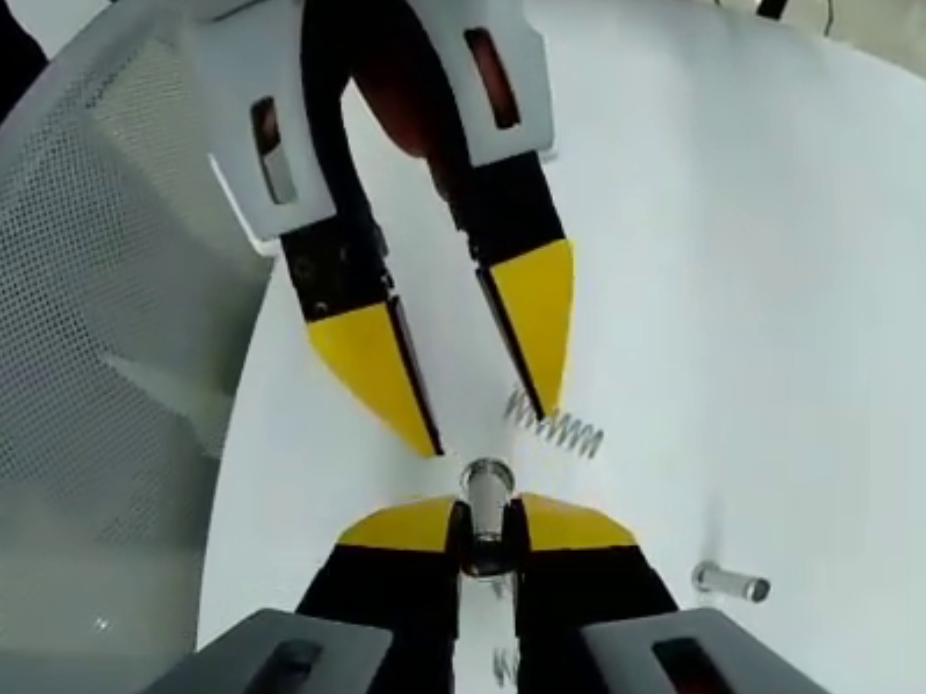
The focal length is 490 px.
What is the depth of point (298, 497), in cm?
22.9
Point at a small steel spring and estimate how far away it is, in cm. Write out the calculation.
Position in the image: (576, 437)
Endpoints: (509, 402), (598, 448)
Span in pixels = √((598 - 509)² + (448 - 402)²) = 100 px
True span ≈ 5.2 cm
Distance from the camera = focal length × true span / span in pixels = 490 × 5.2 / 100 = 25.5 cm
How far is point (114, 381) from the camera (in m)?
0.239
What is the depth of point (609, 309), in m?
0.272
